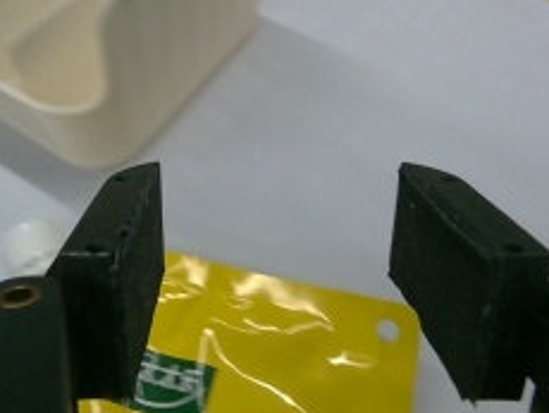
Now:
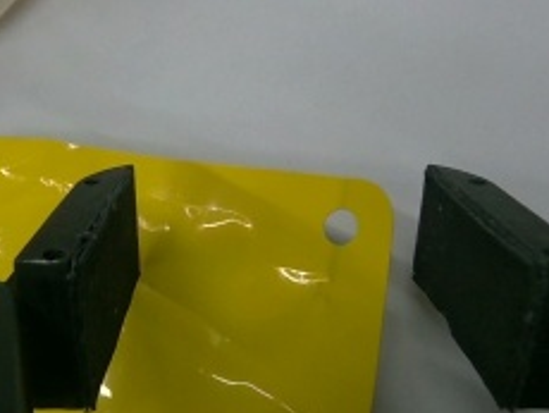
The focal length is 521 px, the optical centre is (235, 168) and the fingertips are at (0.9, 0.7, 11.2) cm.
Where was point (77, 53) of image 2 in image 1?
[189, 183]
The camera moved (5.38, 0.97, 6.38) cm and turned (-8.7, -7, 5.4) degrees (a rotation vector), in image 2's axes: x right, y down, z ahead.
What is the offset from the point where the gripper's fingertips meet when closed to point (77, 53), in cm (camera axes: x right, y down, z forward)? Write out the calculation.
Same point in image 1: (189, 183)
Lens distortion: small
Corrected for the turn = (189, 183) rotated by (8.7, 7, -5.4) degrees = (251, 105)
Shift in x = 251 − 77 = 174 px
Pixels from centre = 251 − 235 = 16 px
Depth = (focal length × move right − pixels from centre × move ahead) / shift = (521 × 5.38 − 16 × 6.38) / 174 = (2802.98 − 102.08) / 174 = 2700.9 / 174 = 15.5 cm
Right of the camera = (x − centre x) × depth / focal length = (77 − 235) × 15.5 / 521 = -4.7 cm
Down from the camera = (y − centre y) × depth / focal length = (53 − 168) × 15.5 / 521 = -3.4 cm
From the fingertips = (right, down, depth) − fingertips = (-4.7, -3.4, 15.5) − (0.9, 0.7, 11.2) = (-5.6, -4.1, 4.3) cm
Between the fingers? no
